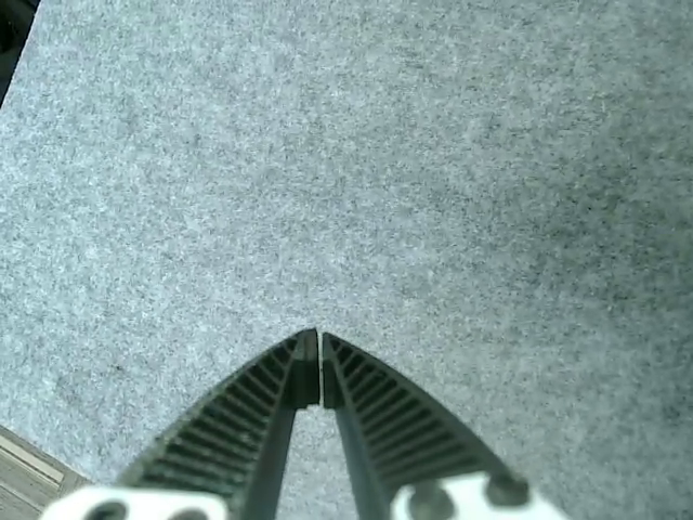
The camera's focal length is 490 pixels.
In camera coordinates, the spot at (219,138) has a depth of 31.4 centimeters.
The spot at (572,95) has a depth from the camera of 26.8 centimeters.
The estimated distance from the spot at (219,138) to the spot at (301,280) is 10.6 centimeters.
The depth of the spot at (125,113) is 32.8 centimeters.
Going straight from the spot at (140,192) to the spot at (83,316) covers 9.3 centimeters.
